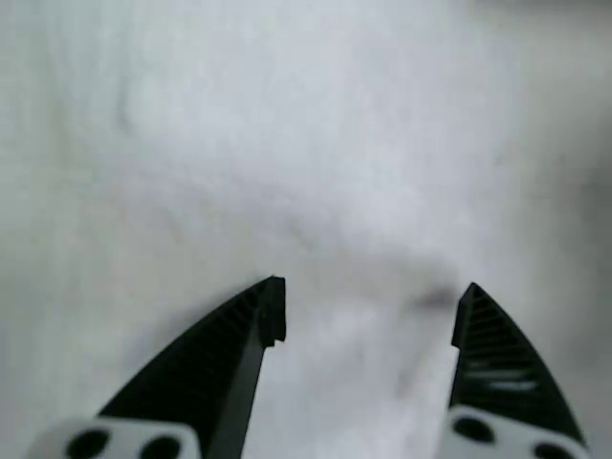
Prompt: Can you estimate how far the spot at pixel column 321, row 320 is from the white table seen at column 288, row 115?
(A) 64 millimeters (B) 11 millimeters (C) 36 millimeters (D) 20 millimeters
Response: A

Prompt: Along the viewing direction, how far away is the white table seen at column 288, row 115?
(A) 245 millimeters (B) 70 millimeters (C) 38 millimeters (D) 131 millimeters
Response: D

Prompt: the depth at the spot at pixel column 335, row 232?
(A) 201 millimeters (B) 302 millimeters (C) 133 millimeters (D) 89 millimeters
Response: C

Prompt: Find the distance between the spot at pixel column 519, row 20 and the spot at pixel column 599, row 53.
(A) 26 millimeters (B) 57 millimeters
Response: A

Prompt: What is the distance between the camera and the spot at pixel column 289, row 139?
(A) 33 millimeters (B) 65 millimeters (C) 131 millimeters (D) 16 millimeters
Response: C

Prompt: camera to the spot at pixel column 599, row 53 distance pls
(A) 245 millimeters (B) 37 millimeters (C) 69 millimeters (D) 130 millimeters
Response: D

